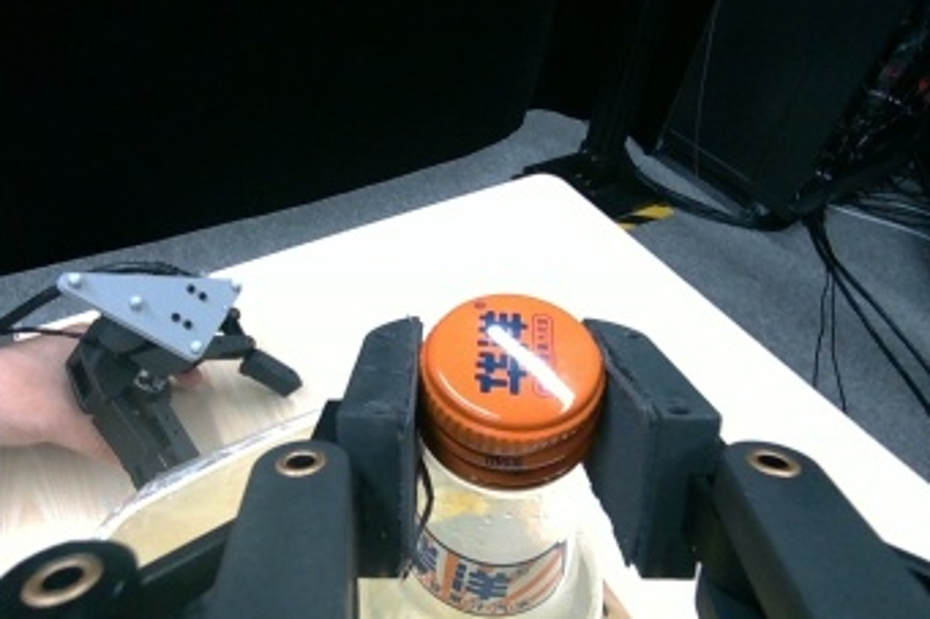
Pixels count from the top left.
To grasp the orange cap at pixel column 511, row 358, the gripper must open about 25 mm.
